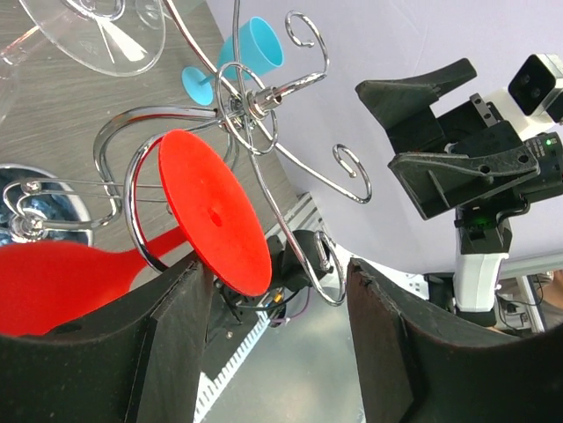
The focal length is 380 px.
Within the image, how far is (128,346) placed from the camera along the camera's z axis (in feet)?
0.22

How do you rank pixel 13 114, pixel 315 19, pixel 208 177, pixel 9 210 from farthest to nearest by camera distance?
pixel 315 19 > pixel 13 114 > pixel 9 210 > pixel 208 177

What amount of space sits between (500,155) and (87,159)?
0.47 meters

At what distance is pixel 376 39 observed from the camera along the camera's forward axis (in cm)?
73.7

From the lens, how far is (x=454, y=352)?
0.05 meters

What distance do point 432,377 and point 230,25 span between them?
0.89m

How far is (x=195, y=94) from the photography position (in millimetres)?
695

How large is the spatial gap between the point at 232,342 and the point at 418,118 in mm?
431

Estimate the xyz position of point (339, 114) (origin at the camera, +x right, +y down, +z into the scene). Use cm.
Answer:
(12.6, -21.1, 82.6)

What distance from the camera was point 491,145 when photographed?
0.33m

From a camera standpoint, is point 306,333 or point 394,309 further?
point 306,333

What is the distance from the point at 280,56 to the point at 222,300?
421mm

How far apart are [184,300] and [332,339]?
0.81m

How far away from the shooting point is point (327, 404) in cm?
76.5

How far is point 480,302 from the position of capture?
57.5cm

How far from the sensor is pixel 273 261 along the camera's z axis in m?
0.65

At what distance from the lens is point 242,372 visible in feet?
1.98

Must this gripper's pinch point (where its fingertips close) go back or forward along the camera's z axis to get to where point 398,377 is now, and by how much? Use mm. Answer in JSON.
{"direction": "back", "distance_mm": 70}

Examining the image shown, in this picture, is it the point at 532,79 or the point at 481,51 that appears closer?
the point at 532,79

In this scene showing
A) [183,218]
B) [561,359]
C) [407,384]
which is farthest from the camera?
[183,218]

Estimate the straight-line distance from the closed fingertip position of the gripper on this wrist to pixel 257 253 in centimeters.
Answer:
2.8

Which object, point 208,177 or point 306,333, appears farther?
point 306,333

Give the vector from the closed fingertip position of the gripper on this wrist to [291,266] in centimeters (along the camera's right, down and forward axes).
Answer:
(1.7, 6.9, 45.9)

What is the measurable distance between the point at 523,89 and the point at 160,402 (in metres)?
0.39

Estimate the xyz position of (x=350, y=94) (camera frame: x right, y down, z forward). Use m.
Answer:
(0.146, -0.246, 0.800)

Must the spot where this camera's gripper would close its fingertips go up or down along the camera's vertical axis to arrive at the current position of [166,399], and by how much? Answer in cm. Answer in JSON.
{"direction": "down", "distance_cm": 2.6}

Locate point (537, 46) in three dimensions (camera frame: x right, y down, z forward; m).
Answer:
(0.442, -0.284, 0.642)
